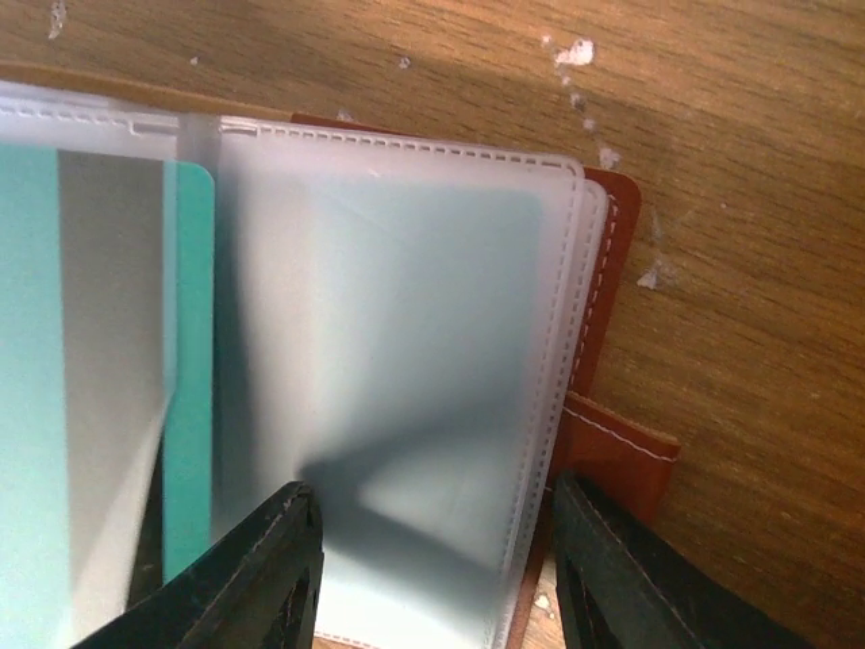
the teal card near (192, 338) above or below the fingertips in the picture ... Above
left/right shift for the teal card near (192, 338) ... Left by 0.04 m
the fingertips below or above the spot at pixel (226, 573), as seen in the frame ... Above
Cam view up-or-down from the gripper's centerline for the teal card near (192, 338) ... Up
